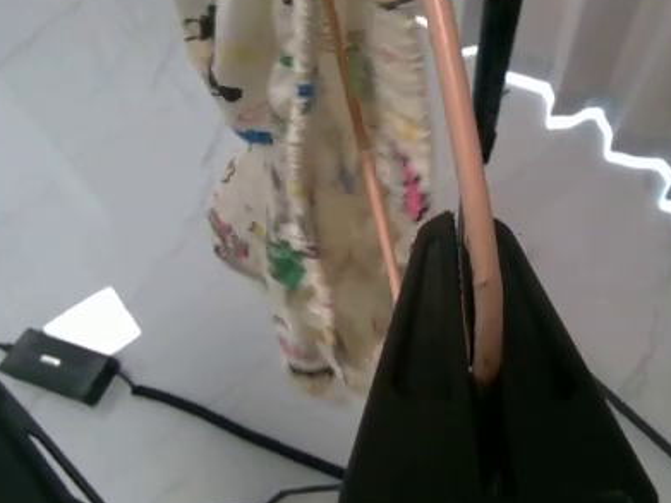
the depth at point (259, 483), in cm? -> 109.8 cm or so.
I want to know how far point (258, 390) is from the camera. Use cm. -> I'd say 119.0 cm.
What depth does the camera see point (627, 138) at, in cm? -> 128.3 cm.
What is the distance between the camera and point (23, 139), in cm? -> Looks like 164.4 cm.
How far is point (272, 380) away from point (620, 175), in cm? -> approx 95.2 cm
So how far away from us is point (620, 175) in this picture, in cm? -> Approximately 129.8 cm.
